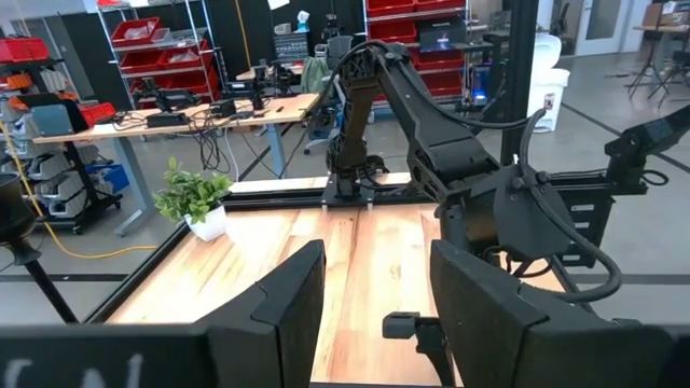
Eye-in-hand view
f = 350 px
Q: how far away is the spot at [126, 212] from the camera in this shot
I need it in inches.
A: 116.2 in
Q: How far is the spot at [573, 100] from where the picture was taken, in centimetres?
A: 451.1 cm
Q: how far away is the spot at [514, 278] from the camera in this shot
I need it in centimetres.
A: 7.8 cm
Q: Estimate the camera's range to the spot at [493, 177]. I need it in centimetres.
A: 30.4 cm
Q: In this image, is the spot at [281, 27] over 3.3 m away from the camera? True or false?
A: true
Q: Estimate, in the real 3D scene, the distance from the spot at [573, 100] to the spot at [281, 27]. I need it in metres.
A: 3.906 m
